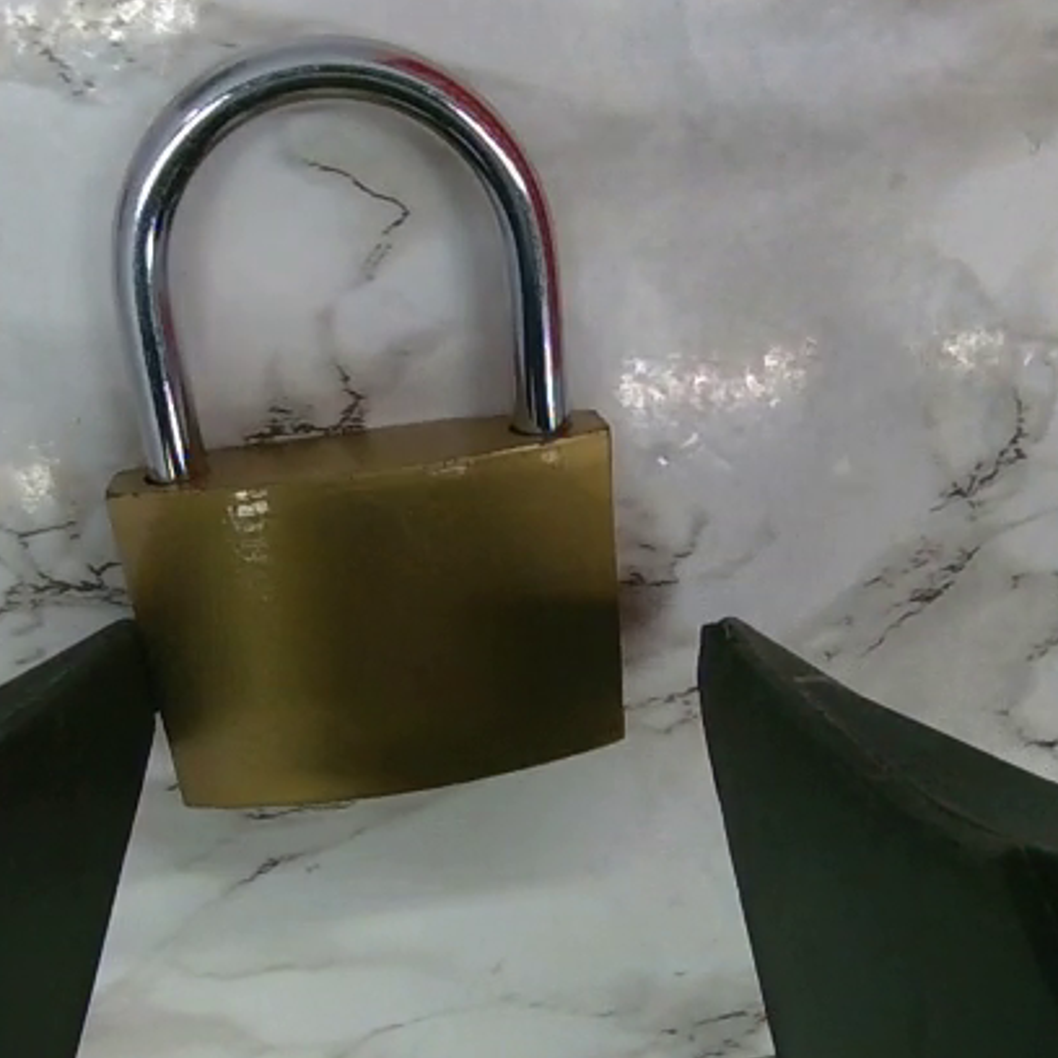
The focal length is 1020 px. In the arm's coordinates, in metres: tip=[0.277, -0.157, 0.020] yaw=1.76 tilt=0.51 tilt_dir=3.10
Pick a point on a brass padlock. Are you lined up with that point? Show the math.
Brass padlock: pixel (379, 610)
Going straight down, the gripper lands at: (427, 640)
Offset right in the picture ≈ -0.007 m
Offset up in the picture ≈ 0.012 m
Picture right, in the arm's axes = (cos(yaw), sin(yaw)) = (cos(1.76), sin(1.76)) = (-0.188, 0.982)
Picture up, in the arm's axes = (-sin(yaw), cos(yaw)) = (-0.982, -0.188)
Move = offset right × picture right + offset up × picture up = -0.007 × (-0.188, 0.982) + 0.012 × (-0.982, -0.188) = (-0.010, -0.009) m
New position = tip + move = (0.277, -0.157) + (-0.010, -0.009) = (0.267, -0.166) m
Distance to move = √((-0.010)² + (-0.009)²) = 0.013 m
Lined up (within 0.02 m)? 0.013 < 0.02, so yes
